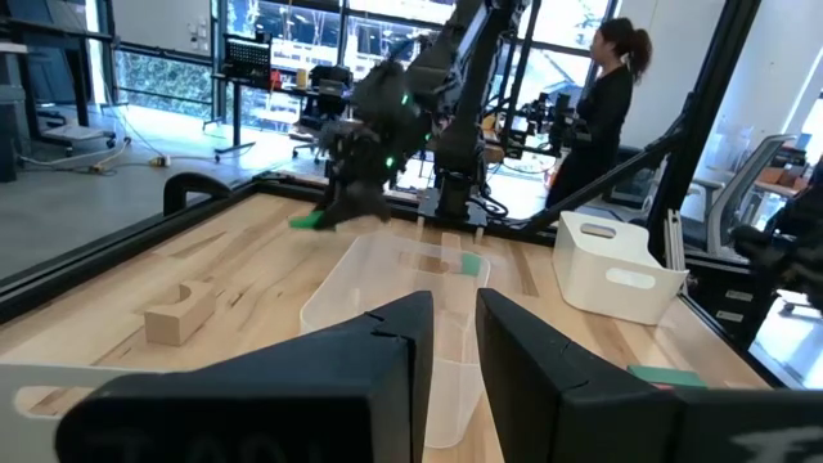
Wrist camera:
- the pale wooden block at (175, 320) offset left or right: 212 mm to the left
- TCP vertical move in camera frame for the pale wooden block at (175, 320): down
